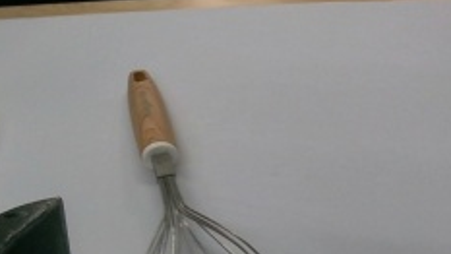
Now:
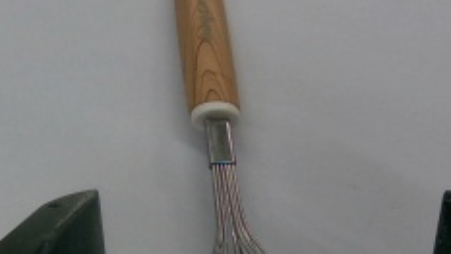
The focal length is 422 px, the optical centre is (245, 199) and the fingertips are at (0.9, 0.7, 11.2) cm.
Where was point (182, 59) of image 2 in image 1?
[134, 131]
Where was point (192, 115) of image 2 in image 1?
[143, 159]
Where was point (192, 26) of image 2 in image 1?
[139, 112]
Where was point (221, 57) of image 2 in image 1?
[159, 120]
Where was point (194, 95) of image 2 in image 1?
[141, 145]
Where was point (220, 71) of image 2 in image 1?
[158, 127]
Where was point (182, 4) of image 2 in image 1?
[133, 106]
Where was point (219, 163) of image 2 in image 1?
[163, 176]
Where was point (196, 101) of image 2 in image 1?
[142, 148]
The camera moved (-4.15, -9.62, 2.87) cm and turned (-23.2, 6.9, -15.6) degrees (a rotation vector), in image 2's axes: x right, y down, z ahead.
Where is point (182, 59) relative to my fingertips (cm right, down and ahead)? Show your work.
Same point in image 1: (134, 131)
Lens distortion: small
Without the rotation = (134, 131) rotated by (23.2, -6.9, 15.6) degrees = (105, -119)
Shift in y = -119 - 59 = -178 px
Pixels from centre = -119 - 199 = -318 px
Depth = (focal length × move down - pixels from centre × move ahead) / shift = (422 × (-9.62) - (-318) × 2.87) / (-178) = (-4059.64 - (-912.66)) / (-178) = -3146.98 / (-178) = 17.7 cm
Right of the camera = (x - centre x) × depth / focal length = (182 - 245) × 17.7 / 422 = -2.6 cm
Down from the camera = (y - centre y) × depth / focal length = (59 - 199) × 17.7 / 422 = -5.9 cm
From the fingertips = (right, down, depth) - fingertips = (-2.6, -5.9, 17.7) - (0.9, 0.7, 11.2) = (-3.5, -6.6, 6.5) cm
If I closed now, would that point be between the fingertips? no
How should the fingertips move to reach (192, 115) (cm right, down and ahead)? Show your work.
Same point in image 1: (143, 159)
Lens distortion: small
Without the rotation = (143, 159) rotated by (23.2, -6.9, 15.6) degrees = (111, -76)
Shift in y = -76 - 115 = -191 px
Pixels from centre = -76 - 199 = -275 px
Depth = (focal length × move down - pixels from centre × move ahead) / shift = (422 × (-9.62) - (-275) × 2.87) / (-191) = (-4059.64 - (-789.25)) / (-191) = -3270.39 / (-191) = 17.1 cm
Right of the camera = (x - centre x) × depth / focal length = (192 - 245) × 17.1 / 422 = -2.1 cm
Down from the camera = (y - centre y) × depth / focal length = (115 - 199) × 17.1 / 422 = -3.4 cm
From the fingertips = (right, down, depth) - fingertips = (-2.1, -3.4, 17.1) - (0.9, 0.7, 11.2) = (-3.0, -4.1, 5.9) cm
If I closed now, would that point be between the fingertips? no
